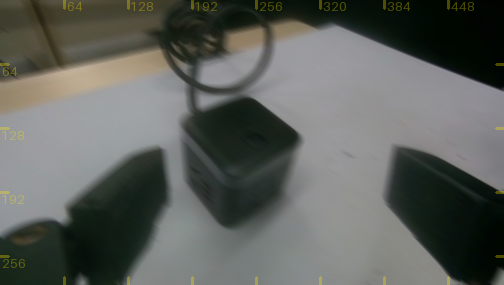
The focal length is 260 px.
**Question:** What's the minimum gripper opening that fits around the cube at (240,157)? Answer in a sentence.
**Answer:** My estimate is 7.9 centimetres.

